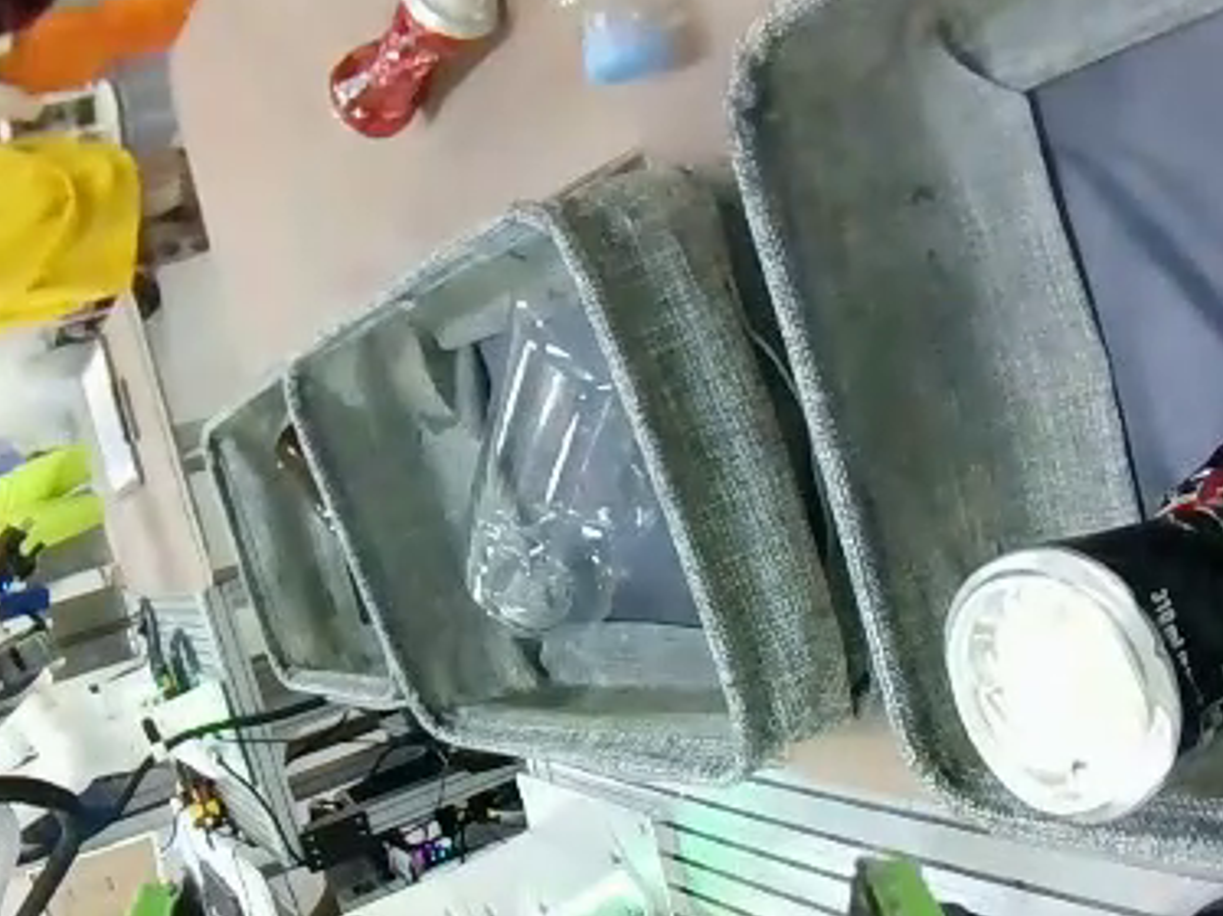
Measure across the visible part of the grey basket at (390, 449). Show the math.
Physical size ≈ 22.2 cm
Edges: (484, 234), (640, 774)
Apparent size = √((640 − 484)² + (774 − 234)²) = 562 px
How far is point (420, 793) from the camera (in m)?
2.44
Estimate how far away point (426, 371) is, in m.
0.64
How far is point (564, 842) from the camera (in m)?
0.97
